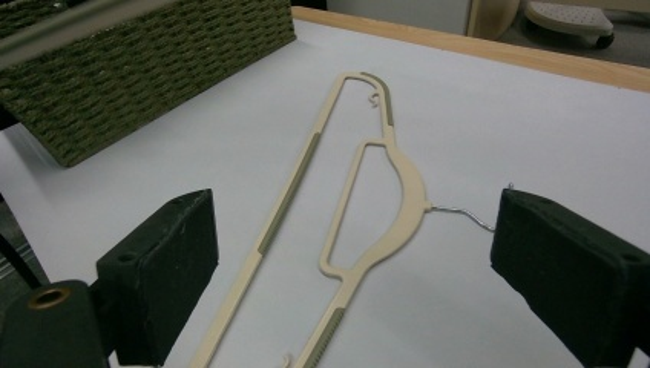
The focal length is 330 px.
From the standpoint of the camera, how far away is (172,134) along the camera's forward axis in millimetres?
397

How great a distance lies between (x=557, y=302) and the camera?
0.249 feet

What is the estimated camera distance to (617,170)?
0.273m

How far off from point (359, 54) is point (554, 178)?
1.001 feet

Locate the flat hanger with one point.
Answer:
[399,184]

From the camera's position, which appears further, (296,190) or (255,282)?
(296,190)

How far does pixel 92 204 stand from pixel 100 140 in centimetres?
9.6

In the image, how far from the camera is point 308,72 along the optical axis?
459mm

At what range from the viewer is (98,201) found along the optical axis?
332 millimetres

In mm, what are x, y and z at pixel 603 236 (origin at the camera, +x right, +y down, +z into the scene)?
(58, 11, 69)

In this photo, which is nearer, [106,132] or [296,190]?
[296,190]

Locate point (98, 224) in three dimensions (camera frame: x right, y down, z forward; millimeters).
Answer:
(-211, 38, 309)

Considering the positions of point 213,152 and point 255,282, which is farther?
point 213,152

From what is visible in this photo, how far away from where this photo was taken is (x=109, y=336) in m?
0.061

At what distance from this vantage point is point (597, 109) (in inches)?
12.94

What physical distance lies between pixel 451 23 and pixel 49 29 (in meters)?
1.500

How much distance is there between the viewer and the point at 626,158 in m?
0.281

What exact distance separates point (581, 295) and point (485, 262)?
17.8cm
